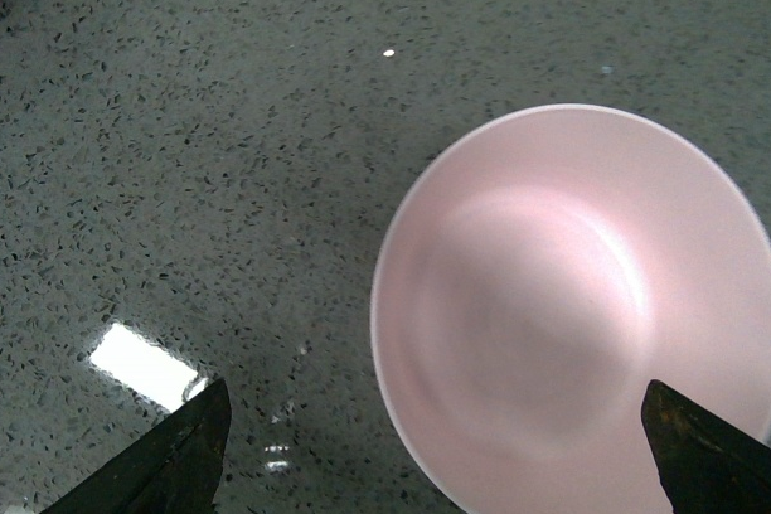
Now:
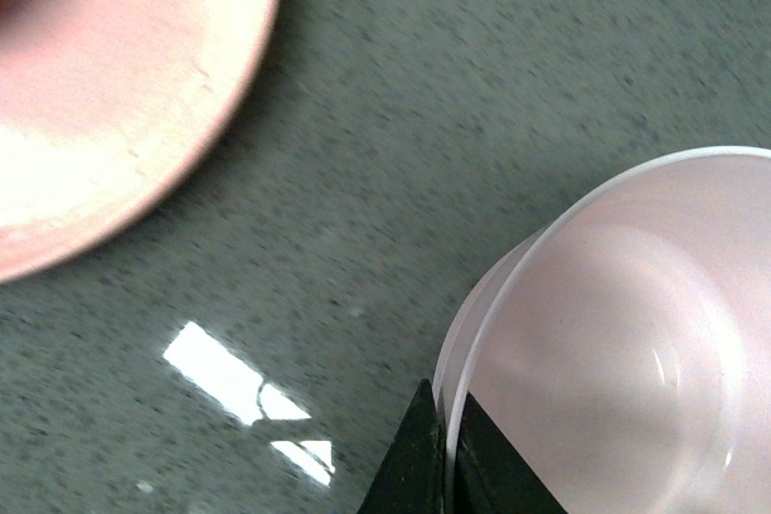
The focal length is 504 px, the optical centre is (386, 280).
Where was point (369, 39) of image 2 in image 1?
out of view
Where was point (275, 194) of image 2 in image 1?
[67, 12]
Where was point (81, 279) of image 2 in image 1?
out of view
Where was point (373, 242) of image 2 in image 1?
[178, 57]
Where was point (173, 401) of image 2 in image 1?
out of view
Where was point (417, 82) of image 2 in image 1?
out of view
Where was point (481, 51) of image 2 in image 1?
out of view
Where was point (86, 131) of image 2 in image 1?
out of view
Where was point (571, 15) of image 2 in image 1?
out of view
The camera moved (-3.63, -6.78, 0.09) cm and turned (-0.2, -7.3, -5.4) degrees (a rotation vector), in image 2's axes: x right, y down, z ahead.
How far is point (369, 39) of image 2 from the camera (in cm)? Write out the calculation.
Match in image 1: out of view, so can't triangulate
Estimated depth ≈ 18.2 cm
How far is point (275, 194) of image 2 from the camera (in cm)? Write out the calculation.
Match in image 1: (67, 12)
Lens distortion: small
Corrected for the turn = (67, 12) rotated by (0.2, 7.3, 5.4) degrees = (174, 3)
Parallax in y = 3 − 194 = -191 px
Pixels from centre = 3 − 280 = -277 px
Depth = (focal length × move down − pixels from centre × move ahead) ÷ parallax = (504 × (-6.78) − (-277) × 0.09) ÷ (-191) = (-3417.12 − (-24.93)) ÷ (-191) = -3392.19 ÷ (-191) = 17.8 cm
